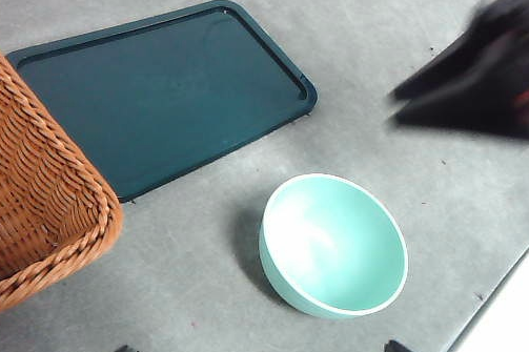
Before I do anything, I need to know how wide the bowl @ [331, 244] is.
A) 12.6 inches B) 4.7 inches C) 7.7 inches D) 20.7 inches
B) 4.7 inches

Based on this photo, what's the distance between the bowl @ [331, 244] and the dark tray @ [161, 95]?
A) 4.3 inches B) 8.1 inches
B) 8.1 inches

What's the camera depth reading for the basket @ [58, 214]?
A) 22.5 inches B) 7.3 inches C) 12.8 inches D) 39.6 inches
C) 12.8 inches

